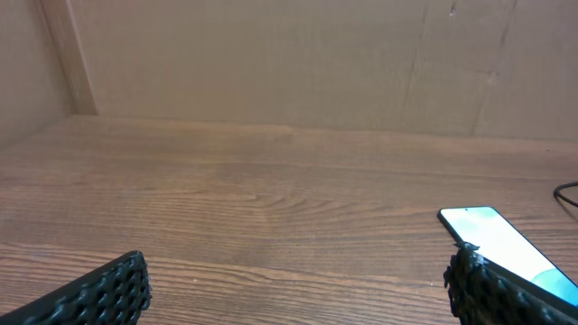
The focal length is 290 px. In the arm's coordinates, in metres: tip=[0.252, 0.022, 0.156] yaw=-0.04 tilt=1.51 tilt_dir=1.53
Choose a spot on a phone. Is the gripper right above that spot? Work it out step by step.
Phone: pixel (476, 226)
Where the gripper would land: below the picture
Offset right in the picture ~ 0.225 m
Offset up in the picture ~ 0.197 m
Picture right, in the arm's axes = (cos(yaw), sin(yaw)) = (cos(-0.04), sin(-0.04)) = (0.999, -0.040)
Picture up, in the arm's axes = (-sin(yaw), cos(yaw)) = (0.040, 0.999)
Move = offset right * picture right + offset up * picture up = 0.225 * (0.999, -0.040) + 0.197 * (0.040, 0.999) = (0.233, 0.188) m
New position = tip + move = (0.252, 0.022) + (0.233, 0.188) = (0.485, 0.210) m
Length of the move = sqrt(0.233**2 + 0.188**2) = 0.299 m
Lined up (within 0.02 m)? 0.299 >= 0.02, so no
